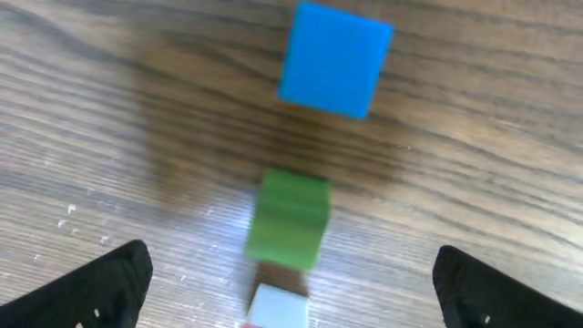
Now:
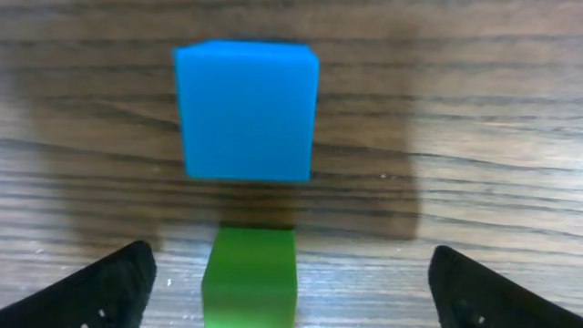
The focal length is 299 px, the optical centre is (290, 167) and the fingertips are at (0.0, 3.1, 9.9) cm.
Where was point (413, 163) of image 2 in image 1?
[434, 142]
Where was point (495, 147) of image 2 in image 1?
[501, 142]
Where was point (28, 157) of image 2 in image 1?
[133, 74]
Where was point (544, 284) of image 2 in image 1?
[526, 279]
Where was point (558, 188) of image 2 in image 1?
[549, 189]
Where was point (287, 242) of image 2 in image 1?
[322, 190]
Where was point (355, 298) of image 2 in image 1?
[362, 258]
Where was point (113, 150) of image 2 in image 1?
[204, 83]
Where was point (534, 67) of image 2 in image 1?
[540, 82]
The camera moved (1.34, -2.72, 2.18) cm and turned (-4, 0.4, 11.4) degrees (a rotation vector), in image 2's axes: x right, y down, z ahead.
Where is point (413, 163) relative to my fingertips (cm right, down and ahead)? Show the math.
In image 1: (434, 142)
Lens distortion: small
With the camera's turn undone = (434, 142) rotated by (4, -0.4, -11.4) degrees = (423, 93)
Shift in y = 93 - 163 = -70 px
Pixels from centre = 93 - 167 = -74 px
Depth = (focal length × move down - pixels from centre × move ahead) / shift = (299 × (-2.72) - (-74) × 2.18) / (-70) = (-813.28 - (-161.32)) / (-70) = -651.96 / (-70) = 9.3 cm
Right of the camera = (x - centre x) × depth / focal length = (413 - 290) × 9.3 / 299 = 3.8 cm
Down from the camera = (y - centre y) × depth / focal length = (163 - 167) × 9.3 / 299 = -0.1 cm
Offset = (right, down, depth) - fingertips = (3.8, -0.1, 9.3) - (0.0, 3.1, 9.9) = (3.8, -3.2, -0.6) cm
If I closed now, would that point be between the fingertips? no
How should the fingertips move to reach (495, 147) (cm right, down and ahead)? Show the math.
In image 1: (501, 142)
Lens distortion: small
With the camera's turn undone = (501, 142) rotated by (4, -0.4, -11.4) degrees = (489, 80)
Shift in y = 80 - 147 = -67 px
Pixels from centre = 80 - 167 = -87 px
Depth = (focal length × move down - pixels from centre × move ahead) / shift = (299 × (-2.72) - (-87) × 2.18) / (-67) = (-813.28 - (-189.66)) / (-67) = -623.62 / (-67) = 9.3 cm
Right of the camera = (x - centre x) × depth / focal length = (495 - 290) × 9.3 / 299 = 6.4 cm
Down from the camera = (y - centre y) × depth / focal length = (147 - 167) × 9.3 / 299 = -0.6 cm
Offset = (right, down, depth) - fingertips = (6.4, -0.6, 9.3) - (0.0, 3.1, 9.9) = (6.4, -3.7, -0.6) cm
If I closed now, would that point be between the fingertips? no
